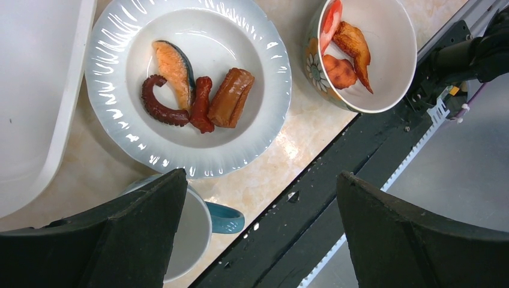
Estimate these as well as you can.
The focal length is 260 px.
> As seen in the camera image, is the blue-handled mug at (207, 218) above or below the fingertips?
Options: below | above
below
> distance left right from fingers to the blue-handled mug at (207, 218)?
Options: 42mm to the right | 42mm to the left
42mm to the left
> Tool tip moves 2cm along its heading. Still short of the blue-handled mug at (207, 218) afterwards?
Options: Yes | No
No
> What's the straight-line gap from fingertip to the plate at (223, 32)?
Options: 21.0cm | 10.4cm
21.0cm
